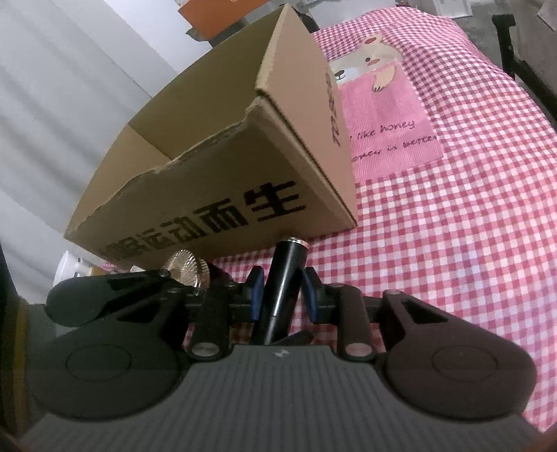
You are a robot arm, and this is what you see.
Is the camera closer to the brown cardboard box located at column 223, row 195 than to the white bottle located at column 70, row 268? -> yes
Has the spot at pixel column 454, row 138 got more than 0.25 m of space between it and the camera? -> no
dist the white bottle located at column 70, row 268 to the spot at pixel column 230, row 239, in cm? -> about 18.6 cm
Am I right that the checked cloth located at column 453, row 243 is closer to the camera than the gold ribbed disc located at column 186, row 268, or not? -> yes
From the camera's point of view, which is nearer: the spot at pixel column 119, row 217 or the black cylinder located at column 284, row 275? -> the black cylinder located at column 284, row 275
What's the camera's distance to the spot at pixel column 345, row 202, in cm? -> about 14.0 cm
